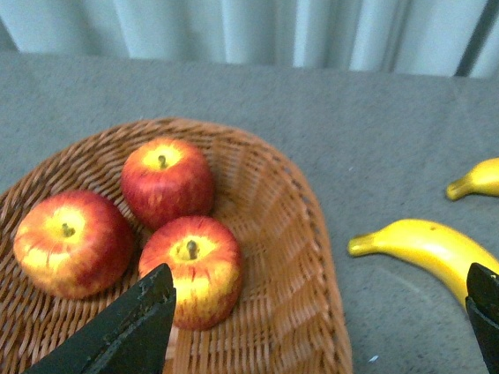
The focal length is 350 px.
- What is the depth value of the banana at pixel x=435, y=247?
- Roughly 280 millimetres
- Can you confirm the red-and-yellow apple at pixel x=167, y=178 lies to the right of the end effector?
- No
- Which way, up or down in its own camera frame, should the end effector shift to point directly at the apple basket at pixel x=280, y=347?
- Down
